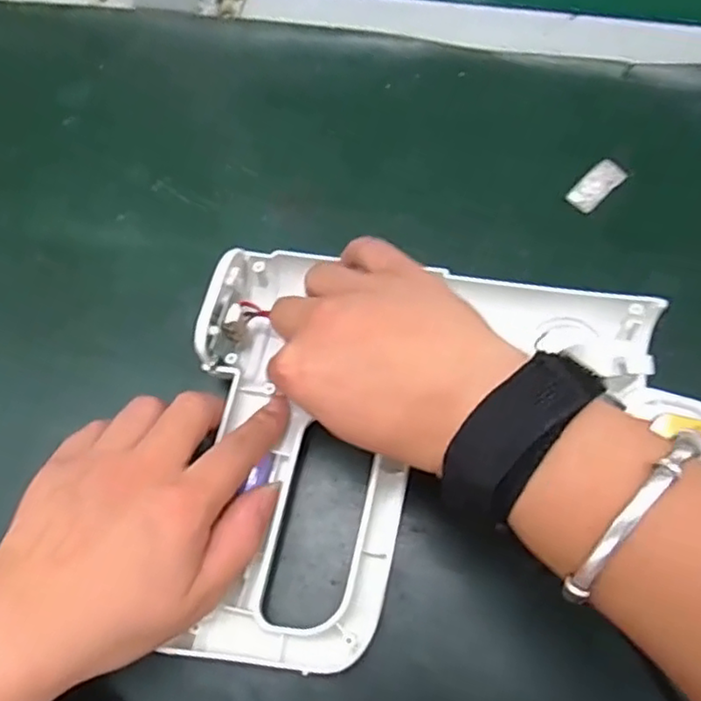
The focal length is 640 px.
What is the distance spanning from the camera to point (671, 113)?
371mm

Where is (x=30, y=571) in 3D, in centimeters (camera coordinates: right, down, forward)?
(-11.5, 7.9, 23.0)

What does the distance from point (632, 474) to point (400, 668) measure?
14.4 centimetres

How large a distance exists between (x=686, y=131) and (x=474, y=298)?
0.181m

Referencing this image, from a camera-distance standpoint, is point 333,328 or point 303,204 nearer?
point 333,328

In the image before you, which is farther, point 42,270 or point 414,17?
point 414,17

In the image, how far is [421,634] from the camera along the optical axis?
281mm

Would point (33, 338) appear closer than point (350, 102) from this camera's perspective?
Yes

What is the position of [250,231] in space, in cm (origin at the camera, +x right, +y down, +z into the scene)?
(-5.6, -6.7, 36.1)

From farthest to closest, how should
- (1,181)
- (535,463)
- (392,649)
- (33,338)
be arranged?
(1,181) → (33,338) → (392,649) → (535,463)

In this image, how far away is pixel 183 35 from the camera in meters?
0.404

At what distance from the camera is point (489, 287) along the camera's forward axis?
30.6 centimetres

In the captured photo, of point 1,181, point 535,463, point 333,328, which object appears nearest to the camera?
point 535,463

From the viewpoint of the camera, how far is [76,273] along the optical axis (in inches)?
13.94

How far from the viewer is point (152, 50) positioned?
15.85 inches

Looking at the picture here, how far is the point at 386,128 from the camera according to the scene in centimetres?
38.4

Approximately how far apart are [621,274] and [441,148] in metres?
0.126

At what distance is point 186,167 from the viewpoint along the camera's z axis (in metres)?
0.376

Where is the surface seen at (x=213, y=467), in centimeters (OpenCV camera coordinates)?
(-5.4, 4.6, 25.5)

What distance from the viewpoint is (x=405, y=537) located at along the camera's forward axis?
29.5 centimetres

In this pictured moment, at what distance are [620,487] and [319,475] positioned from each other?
0.152 meters

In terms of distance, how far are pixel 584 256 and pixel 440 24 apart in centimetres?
18.2

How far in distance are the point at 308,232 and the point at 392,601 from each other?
0.651ft
